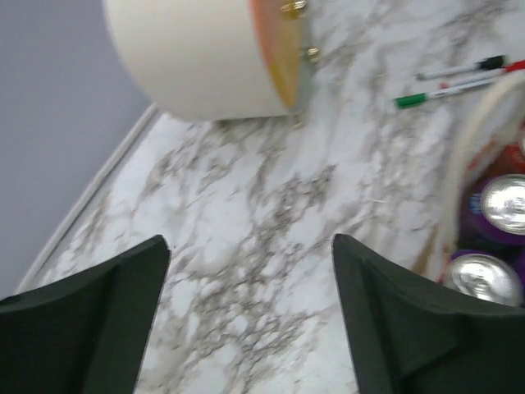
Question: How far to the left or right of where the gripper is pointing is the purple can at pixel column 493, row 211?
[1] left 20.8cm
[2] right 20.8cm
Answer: 2

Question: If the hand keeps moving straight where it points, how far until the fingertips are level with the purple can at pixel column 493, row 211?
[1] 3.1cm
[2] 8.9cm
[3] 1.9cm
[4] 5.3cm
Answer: 2

